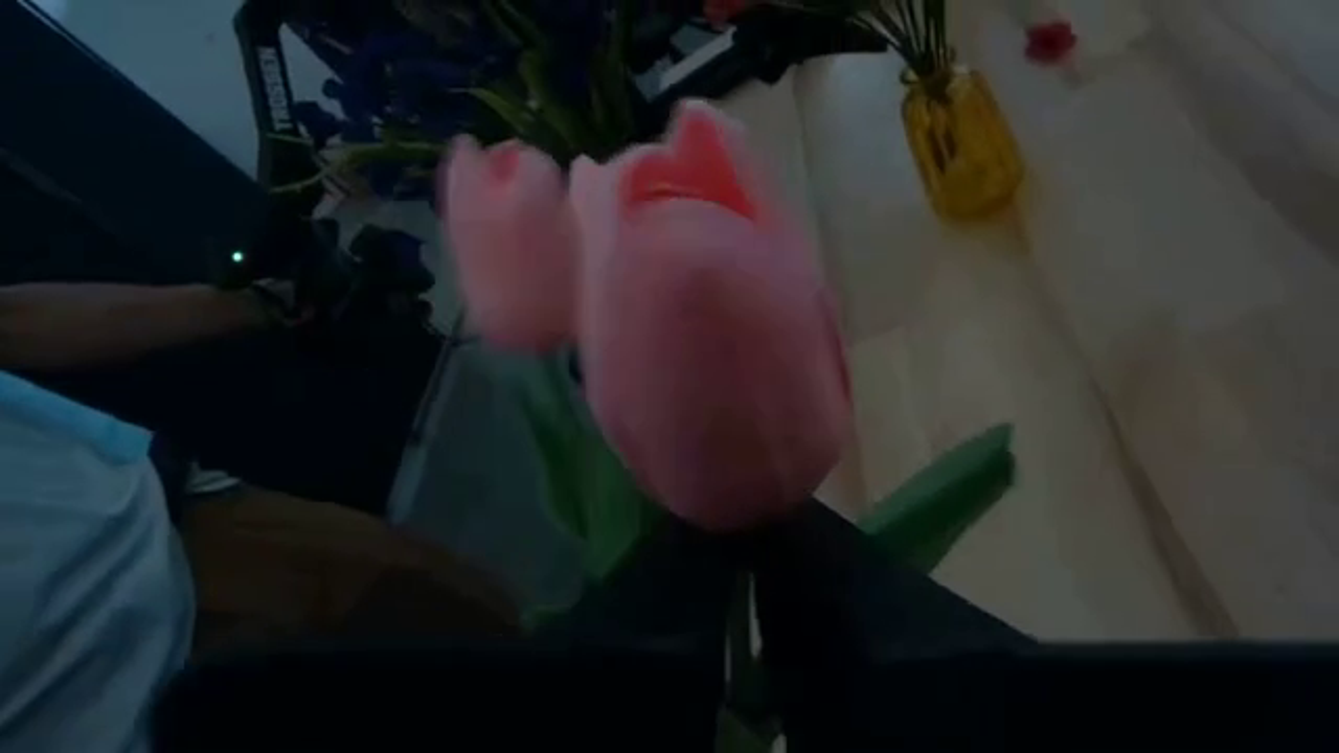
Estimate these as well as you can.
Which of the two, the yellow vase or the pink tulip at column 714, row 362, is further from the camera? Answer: yellow vase
